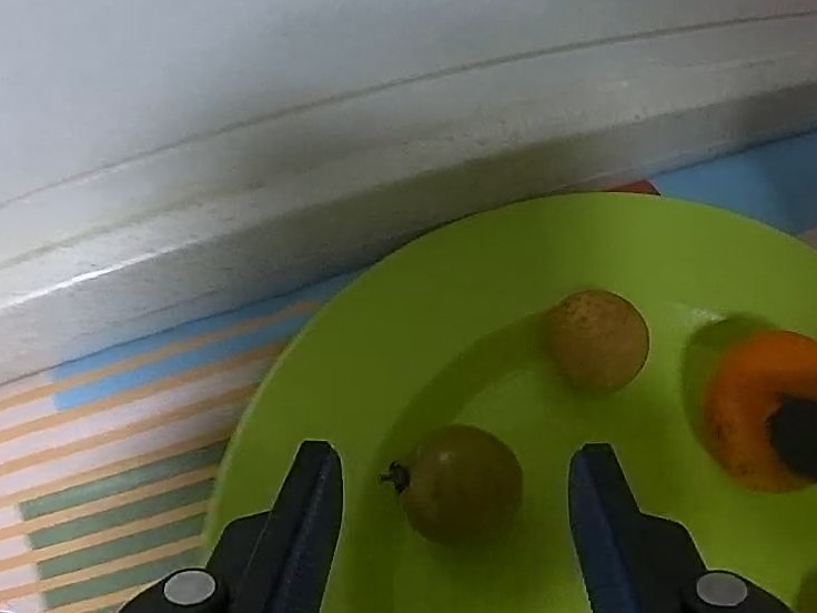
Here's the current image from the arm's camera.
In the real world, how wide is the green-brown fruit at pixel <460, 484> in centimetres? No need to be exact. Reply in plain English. The width across the green-brown fruit at pixel <460, 484> works out to 3cm.
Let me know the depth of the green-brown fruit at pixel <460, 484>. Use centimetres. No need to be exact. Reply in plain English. Relative to the camera, the green-brown fruit at pixel <460, 484> sits at a depth of 14cm.
